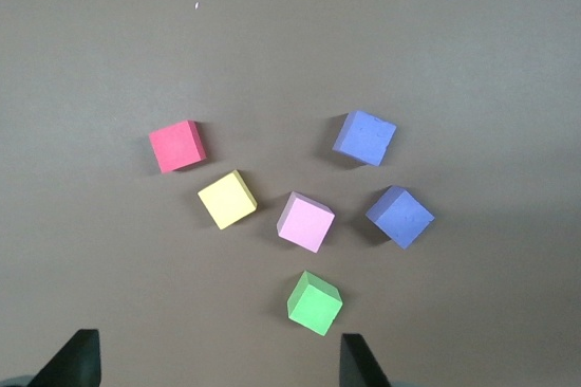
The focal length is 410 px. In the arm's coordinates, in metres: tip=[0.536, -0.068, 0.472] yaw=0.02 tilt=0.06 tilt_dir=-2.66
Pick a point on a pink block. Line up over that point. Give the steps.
Pink block: at (304, 221)
Going straight down, the gripper lands at: (254, 210)
Error right in the image ≈ 0.070 m
Error up in the image ≈ -0.016 m
Image right, in the arm's axes = (cos(yaw), sin(yaw)) = (cos(0.02), sin(0.02)) = (1.000, 0.020)
Image up, in the arm's axes = (-sin(yaw), cos(yaw)) = (-0.020, 1.000)
Move = error right · image right + error up · image up = 0.070 · (1.000, 0.020) + (-0.016) · (-0.020, 1.000) = (0.070, -0.015) m
Target = tip + move = (0.536, -0.068) + (0.070, -0.015) = (0.606, -0.083) m
Length of the move = √(0.070² + (-0.015)²) = 0.072 m
Lined up before the move (within 0.02 m)? 0.072 ≥ 0.02, so no
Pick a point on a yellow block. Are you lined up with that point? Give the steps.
Yellow block: at (227, 198)
Going straight down, the gripper lands at: (254, 210)
Error right in the image ≈ -0.038 m
Error up in the image ≈ 0.018 m
Image right, in the arm's axes = (cos(yaw), sin(yaw)) = (cos(0.02), sin(0.02)) = (1.000, 0.020)
Image up, in the arm's axes = (-sin(yaw), cos(yaw)) = (-0.020, 1.000)
Move = error right · image right + error up · image up = -0.038 · (1.000, 0.020) + 0.018 · (-0.020, 1.000) = (-0.038, 0.017) m
Target = tip + move = (0.536, -0.068) + (-0.038, 0.017) = (0.498, -0.051) m
Length of the move = √((-0.038)² + 0.017²) = 0.042 m
Lined up (within 0.02 m)? 0.042 ≥ 0.02, so no
